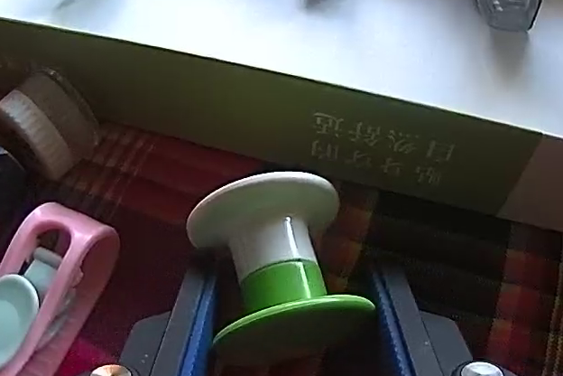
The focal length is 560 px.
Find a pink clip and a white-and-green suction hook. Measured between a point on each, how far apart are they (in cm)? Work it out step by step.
Pink clip: at (19, 335), depth ≈ 9.8 cm
White-and-green suction hook: at (264, 217), depth ≈ 11.2 cm
Difference across the image ≈ 5.5 cm
Depth difference = 11.2 − 9.8 = 1.4 cm
Distance = √(difference across the image² + depth difference²) = √(5.5² + 1.4²) = 5.7 cm
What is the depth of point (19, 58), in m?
0.15
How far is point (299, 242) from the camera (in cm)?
10.9
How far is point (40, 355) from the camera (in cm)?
10.4
